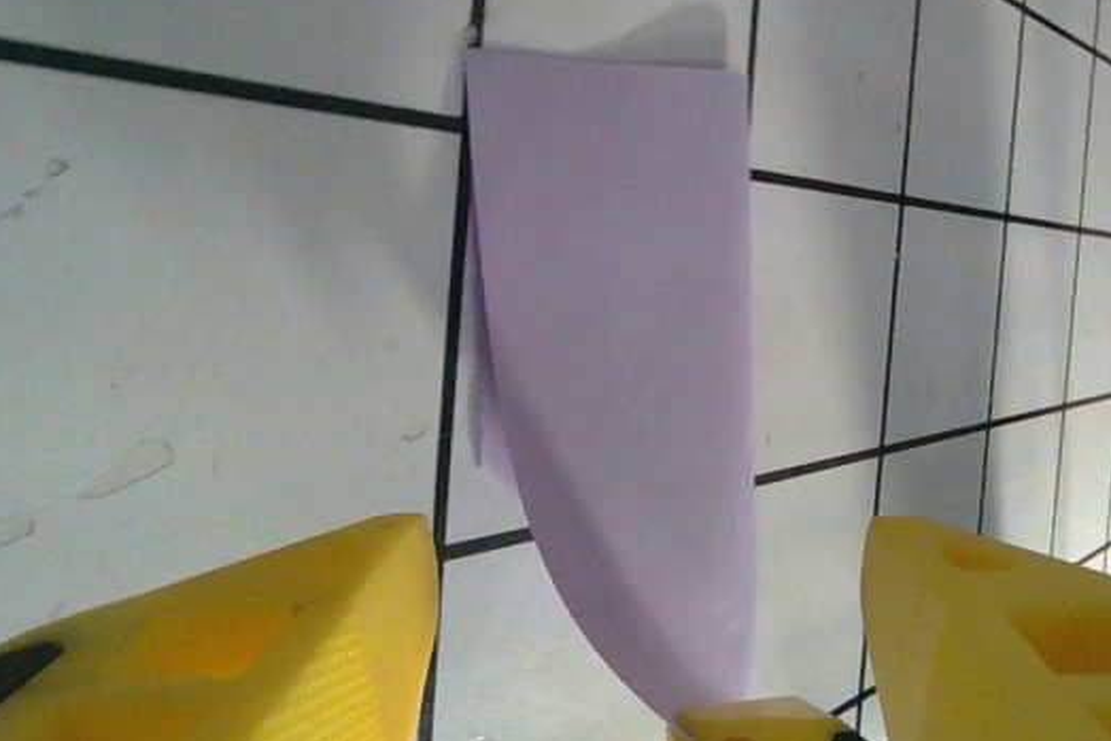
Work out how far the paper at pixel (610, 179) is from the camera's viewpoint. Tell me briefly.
The camera is separated from the paper at pixel (610, 179) by 22.5 cm.
